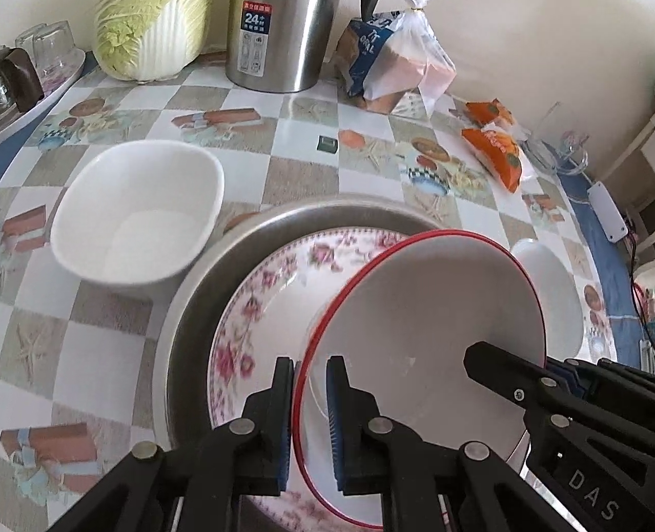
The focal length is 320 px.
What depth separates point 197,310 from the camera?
0.145 m

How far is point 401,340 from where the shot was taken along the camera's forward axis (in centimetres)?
15.0

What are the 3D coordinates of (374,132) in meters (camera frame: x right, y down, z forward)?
(0.056, -0.156, 0.341)

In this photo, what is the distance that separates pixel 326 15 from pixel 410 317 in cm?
34.6

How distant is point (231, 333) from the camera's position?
0.489ft

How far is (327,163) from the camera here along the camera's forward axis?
0.296 meters

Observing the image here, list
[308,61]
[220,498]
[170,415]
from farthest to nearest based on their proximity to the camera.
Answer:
[308,61]
[170,415]
[220,498]

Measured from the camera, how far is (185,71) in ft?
1.099

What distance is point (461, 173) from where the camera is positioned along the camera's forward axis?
349 mm

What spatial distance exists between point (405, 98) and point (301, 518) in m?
0.411

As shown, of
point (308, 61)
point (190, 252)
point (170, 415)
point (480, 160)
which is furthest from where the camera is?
point (480, 160)

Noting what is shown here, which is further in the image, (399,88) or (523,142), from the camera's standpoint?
(523,142)

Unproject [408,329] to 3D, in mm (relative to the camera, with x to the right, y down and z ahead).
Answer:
(40, 31, 149)

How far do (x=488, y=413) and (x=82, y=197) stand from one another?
272mm

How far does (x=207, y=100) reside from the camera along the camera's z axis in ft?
1.016

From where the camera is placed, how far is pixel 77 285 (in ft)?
0.598

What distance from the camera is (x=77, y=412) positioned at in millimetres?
143

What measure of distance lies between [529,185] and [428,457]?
18.30 inches

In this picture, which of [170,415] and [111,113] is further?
[111,113]

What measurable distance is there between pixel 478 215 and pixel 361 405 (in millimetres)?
299

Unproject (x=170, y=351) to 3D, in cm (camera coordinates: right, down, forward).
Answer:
(-7.3, 3.9, 12.9)

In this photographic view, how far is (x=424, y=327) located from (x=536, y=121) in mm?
602

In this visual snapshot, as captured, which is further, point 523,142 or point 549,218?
point 523,142
